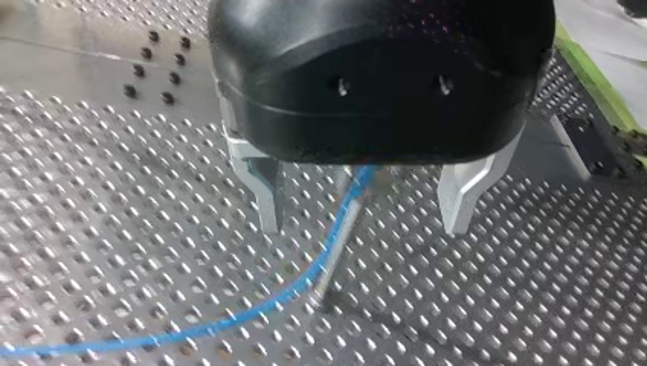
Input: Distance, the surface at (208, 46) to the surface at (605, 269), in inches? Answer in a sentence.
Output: Measured point to point, the surface at (208, 46) and the surface at (605, 269) are 16.5 inches apart.
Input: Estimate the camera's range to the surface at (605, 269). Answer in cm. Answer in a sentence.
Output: From where the picture was taken, the surface at (605, 269) is about 39.4 centimetres away.
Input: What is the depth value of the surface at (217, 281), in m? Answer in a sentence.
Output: The depth of the surface at (217, 281) is 0.298 metres.
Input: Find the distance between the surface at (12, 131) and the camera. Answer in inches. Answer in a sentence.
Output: The surface at (12, 131) appears at a camera distance of 13.3 inches.
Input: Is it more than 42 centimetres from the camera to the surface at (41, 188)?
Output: no
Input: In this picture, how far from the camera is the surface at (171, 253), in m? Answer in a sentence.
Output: Relative to the camera, the surface at (171, 253) sits at a depth of 0.304 metres.
